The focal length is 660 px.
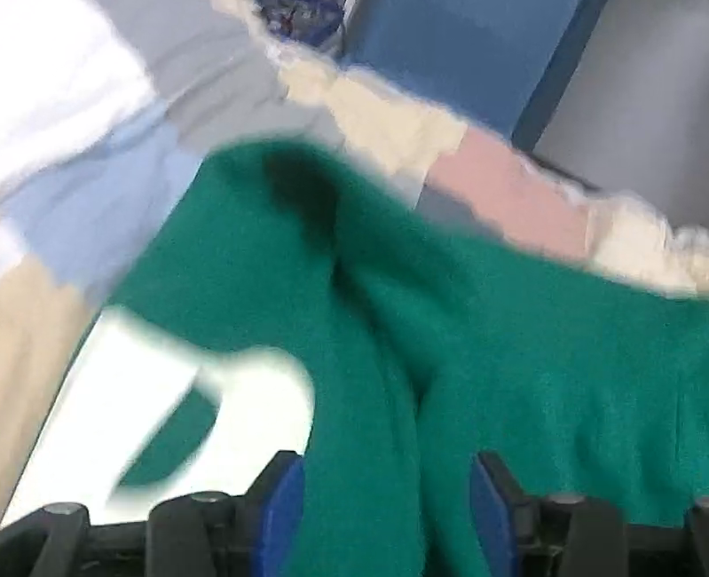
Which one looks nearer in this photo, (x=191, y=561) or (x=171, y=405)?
(x=191, y=561)

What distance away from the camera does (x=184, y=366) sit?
30.3cm

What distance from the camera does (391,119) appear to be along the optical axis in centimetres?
71.3

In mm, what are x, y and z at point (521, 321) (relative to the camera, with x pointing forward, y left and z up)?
(385, -97, -19)

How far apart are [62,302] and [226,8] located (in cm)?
39.4

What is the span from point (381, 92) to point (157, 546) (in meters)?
0.715

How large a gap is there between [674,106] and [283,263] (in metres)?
2.234

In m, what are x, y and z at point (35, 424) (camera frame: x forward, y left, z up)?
(0.310, 0.162, -0.067)

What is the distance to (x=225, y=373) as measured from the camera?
1.010 ft

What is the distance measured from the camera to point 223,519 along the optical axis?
10.0 centimetres

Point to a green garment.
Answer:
[523,377]

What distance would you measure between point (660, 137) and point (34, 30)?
7.446ft

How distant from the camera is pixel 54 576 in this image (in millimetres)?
76

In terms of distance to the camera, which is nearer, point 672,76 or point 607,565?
point 607,565

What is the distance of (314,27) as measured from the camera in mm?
1150

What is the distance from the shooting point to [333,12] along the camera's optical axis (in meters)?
1.207

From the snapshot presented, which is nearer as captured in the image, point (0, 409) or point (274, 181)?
point (0, 409)

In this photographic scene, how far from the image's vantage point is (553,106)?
6.981ft
